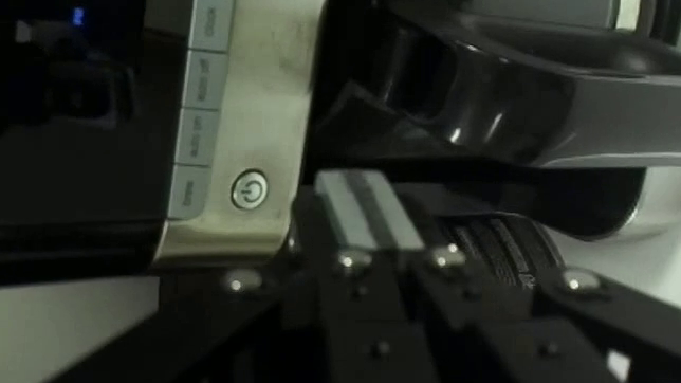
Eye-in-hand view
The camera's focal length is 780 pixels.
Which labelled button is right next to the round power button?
The brew button
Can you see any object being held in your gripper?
No, I can't see any object being held in my gripper.
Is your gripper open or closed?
My gripper looks closed or nearly closed, with its fingertips close together.
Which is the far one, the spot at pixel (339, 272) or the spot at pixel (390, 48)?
Probably the spot at pixel (390, 48).
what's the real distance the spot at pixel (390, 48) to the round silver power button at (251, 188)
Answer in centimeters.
About 6.3cm apart.
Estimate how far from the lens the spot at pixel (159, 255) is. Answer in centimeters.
Close to 22.6cm.
